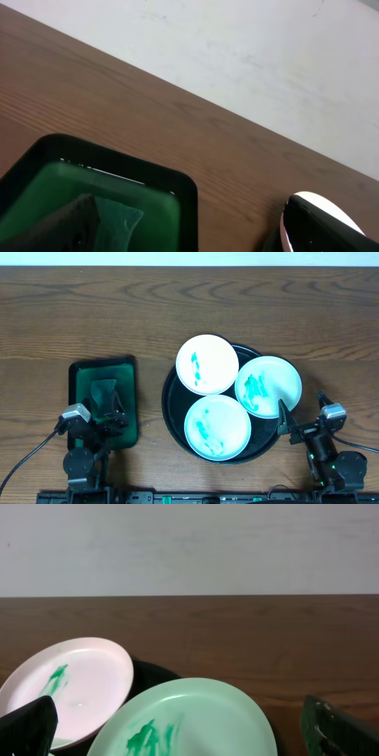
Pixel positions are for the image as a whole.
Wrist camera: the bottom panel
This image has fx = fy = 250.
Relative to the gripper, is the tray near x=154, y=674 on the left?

yep

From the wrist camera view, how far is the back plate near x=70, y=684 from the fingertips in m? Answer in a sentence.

The distance separating the back plate near x=70, y=684 from the fingertips is 0.301 metres.

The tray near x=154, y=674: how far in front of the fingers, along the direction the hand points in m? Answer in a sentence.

The tray near x=154, y=674 lies ahead of the gripper tips, along the gripper axis, by 0.246 metres.

